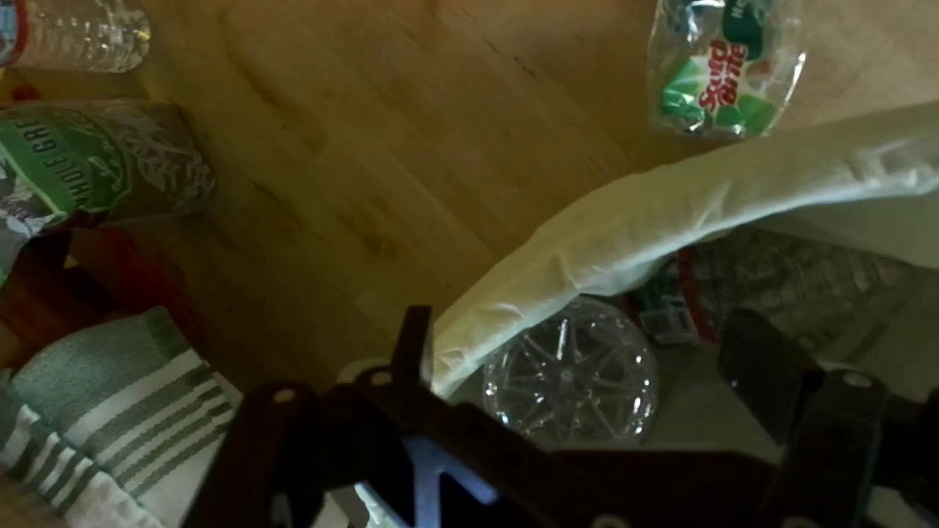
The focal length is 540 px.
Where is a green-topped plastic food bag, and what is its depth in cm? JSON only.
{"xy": [725, 42], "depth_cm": 30.0}
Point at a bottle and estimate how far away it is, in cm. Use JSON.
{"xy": [86, 35], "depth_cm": 36.8}
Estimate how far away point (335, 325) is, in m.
0.456
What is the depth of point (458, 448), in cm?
8.7
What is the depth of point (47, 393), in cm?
32.3
